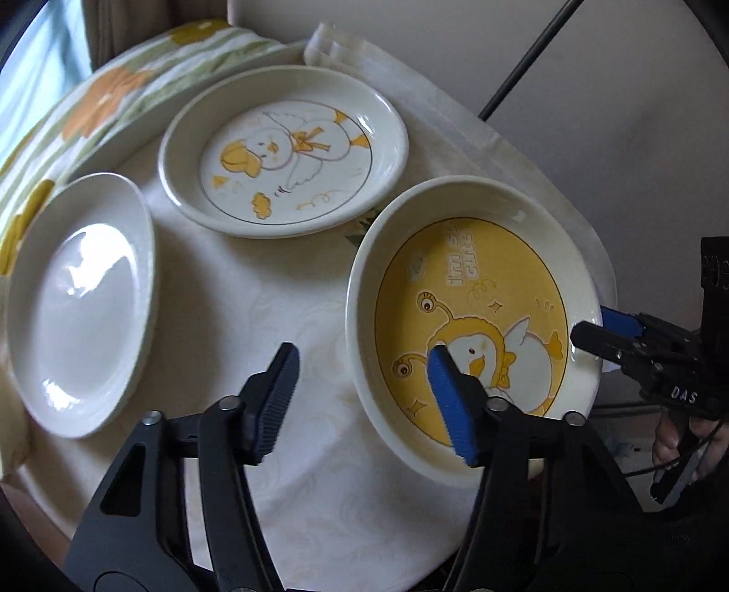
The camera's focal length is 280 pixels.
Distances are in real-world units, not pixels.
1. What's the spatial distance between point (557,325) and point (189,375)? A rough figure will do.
258 millimeters
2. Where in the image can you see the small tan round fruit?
No small tan round fruit in view, so I can't say.
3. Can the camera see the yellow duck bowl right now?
Yep
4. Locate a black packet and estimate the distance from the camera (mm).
I can't see the black packet here.
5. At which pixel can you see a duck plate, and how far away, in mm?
(283,146), 202 millimeters
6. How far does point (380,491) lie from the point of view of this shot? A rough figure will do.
137 millimeters
